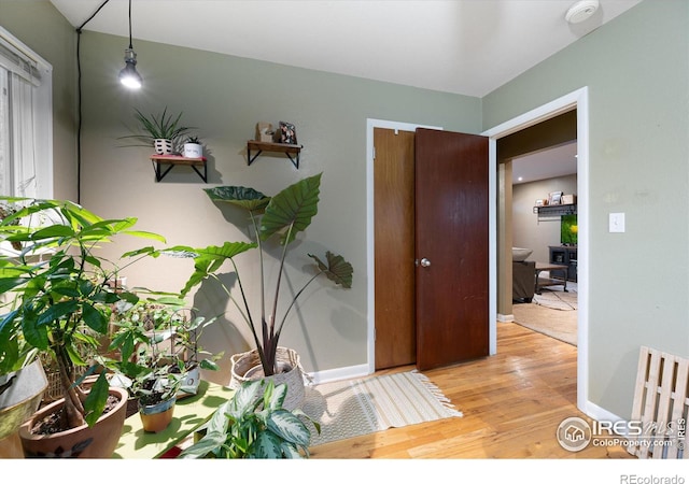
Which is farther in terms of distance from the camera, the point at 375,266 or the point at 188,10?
the point at 375,266

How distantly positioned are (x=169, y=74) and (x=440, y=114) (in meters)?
2.14

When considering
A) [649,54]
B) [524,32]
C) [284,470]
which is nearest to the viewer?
[284,470]

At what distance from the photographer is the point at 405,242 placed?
2451 mm

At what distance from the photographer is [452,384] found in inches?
86.0

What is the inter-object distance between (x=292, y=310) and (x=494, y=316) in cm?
190

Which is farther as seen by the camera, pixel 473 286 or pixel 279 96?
pixel 473 286

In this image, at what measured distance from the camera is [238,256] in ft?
6.66

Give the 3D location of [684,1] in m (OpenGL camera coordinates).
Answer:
(1.66, 1.17, -1.38)

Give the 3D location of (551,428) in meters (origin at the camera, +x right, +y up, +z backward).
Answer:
(1.23, -1.11, -1.68)

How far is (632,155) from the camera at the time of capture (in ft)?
5.20

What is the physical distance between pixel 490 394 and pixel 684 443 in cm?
92

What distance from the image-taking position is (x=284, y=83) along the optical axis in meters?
2.12

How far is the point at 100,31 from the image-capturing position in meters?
1.76

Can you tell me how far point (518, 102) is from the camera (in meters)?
2.28

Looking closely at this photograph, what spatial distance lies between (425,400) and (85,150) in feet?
9.03

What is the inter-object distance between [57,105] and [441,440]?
288 centimetres

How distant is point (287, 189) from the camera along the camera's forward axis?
1607 mm

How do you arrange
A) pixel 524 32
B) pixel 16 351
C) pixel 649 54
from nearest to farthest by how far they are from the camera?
1. pixel 16 351
2. pixel 649 54
3. pixel 524 32

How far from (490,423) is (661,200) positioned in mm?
1552

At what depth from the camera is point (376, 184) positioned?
2354 mm

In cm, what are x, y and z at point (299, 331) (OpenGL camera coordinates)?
(-34, -69, -217)
